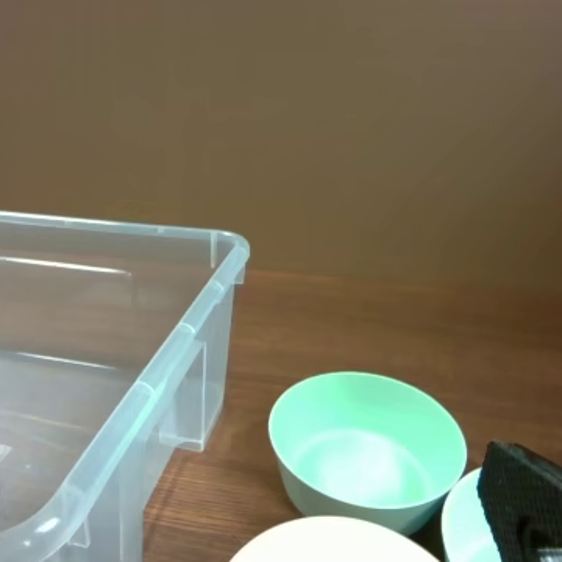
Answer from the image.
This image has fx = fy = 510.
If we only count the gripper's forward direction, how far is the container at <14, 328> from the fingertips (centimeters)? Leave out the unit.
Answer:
31.8
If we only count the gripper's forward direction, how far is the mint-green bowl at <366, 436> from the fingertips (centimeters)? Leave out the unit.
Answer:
21.3
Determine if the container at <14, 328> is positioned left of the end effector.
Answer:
yes
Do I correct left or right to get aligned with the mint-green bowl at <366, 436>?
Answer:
right
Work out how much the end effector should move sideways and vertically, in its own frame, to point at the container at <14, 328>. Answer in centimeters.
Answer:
left 21.3, then down 15.6
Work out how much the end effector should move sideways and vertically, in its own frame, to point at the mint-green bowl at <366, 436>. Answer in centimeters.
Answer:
right 8.1, then down 18.2
